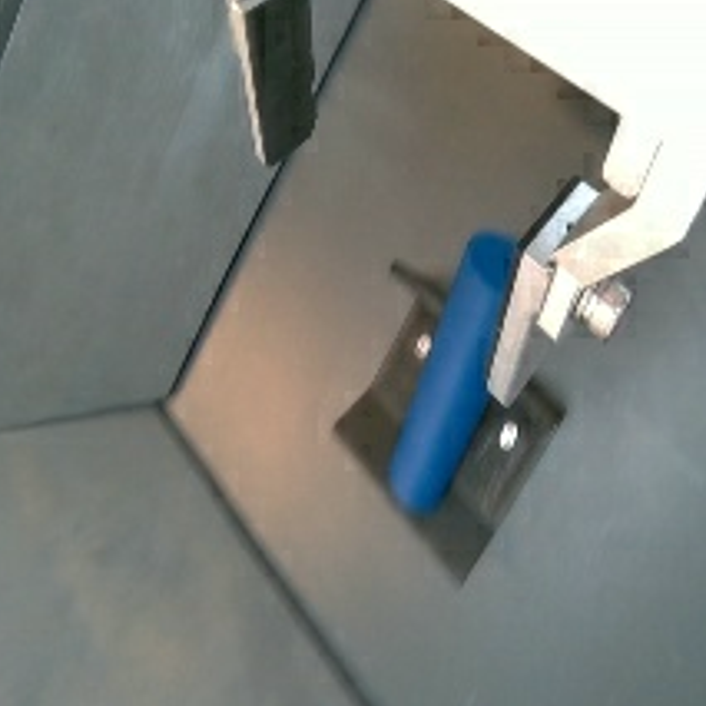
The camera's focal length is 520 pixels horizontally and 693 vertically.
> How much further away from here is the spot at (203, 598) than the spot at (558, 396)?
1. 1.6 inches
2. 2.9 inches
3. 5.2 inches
2
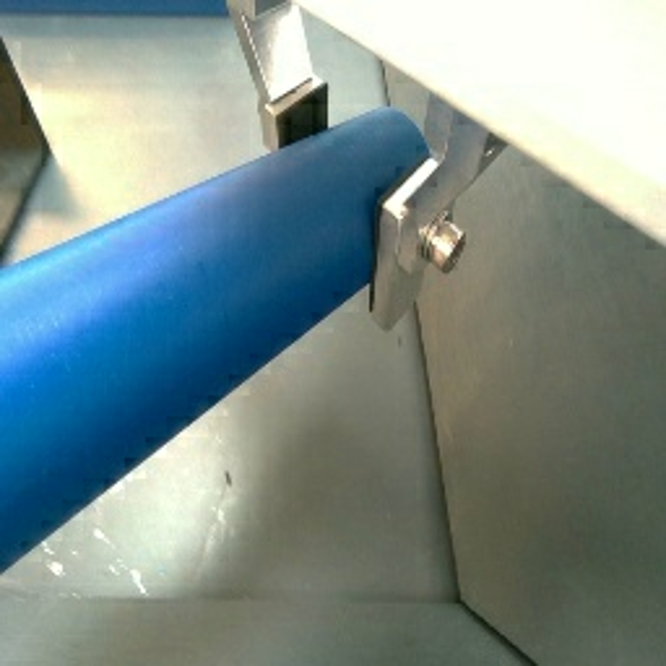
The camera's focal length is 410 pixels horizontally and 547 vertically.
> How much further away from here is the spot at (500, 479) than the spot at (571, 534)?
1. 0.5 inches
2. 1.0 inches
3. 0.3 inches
2
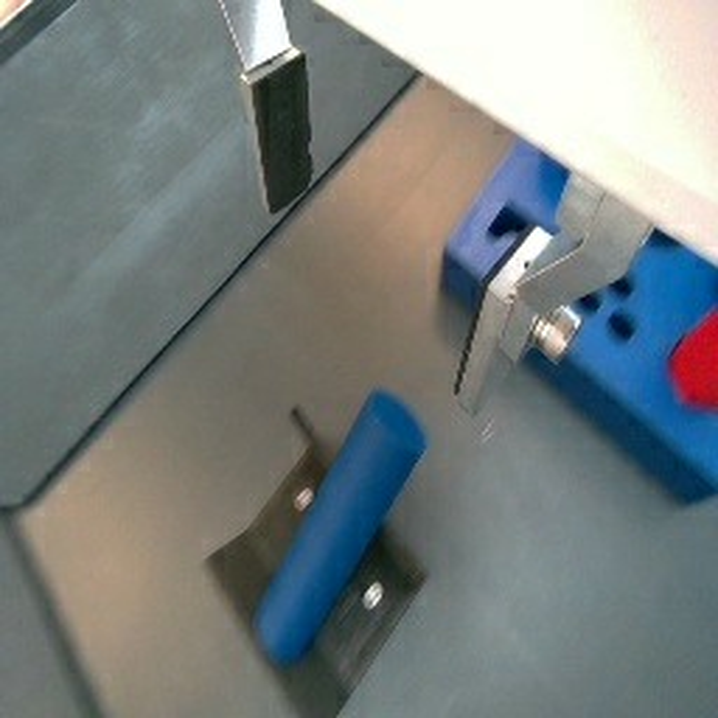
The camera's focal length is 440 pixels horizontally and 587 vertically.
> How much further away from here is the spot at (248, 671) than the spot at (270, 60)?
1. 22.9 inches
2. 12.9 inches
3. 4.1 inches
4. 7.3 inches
4
